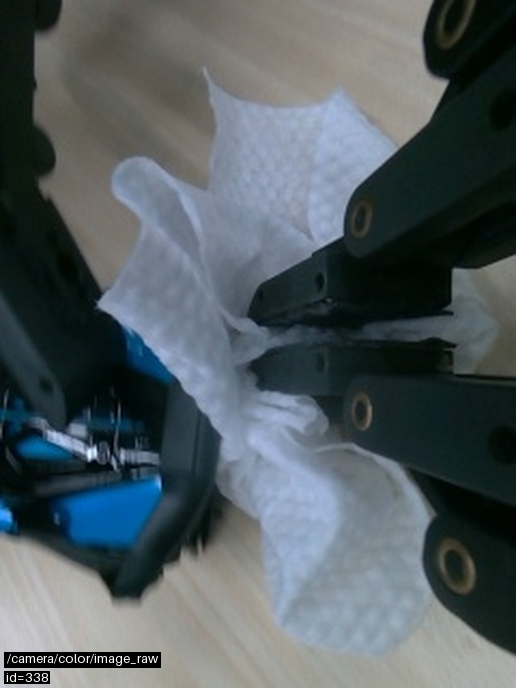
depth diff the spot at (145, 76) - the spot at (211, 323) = 3.1 in.
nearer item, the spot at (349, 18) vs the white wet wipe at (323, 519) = The white wet wipe at (323, 519).
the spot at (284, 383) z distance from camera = 3.2 in.
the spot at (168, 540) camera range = 3.3 in.
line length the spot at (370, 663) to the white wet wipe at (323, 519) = 1.5 in.
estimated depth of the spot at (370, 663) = 3.7 in.
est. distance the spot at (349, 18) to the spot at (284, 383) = 4.4 in.
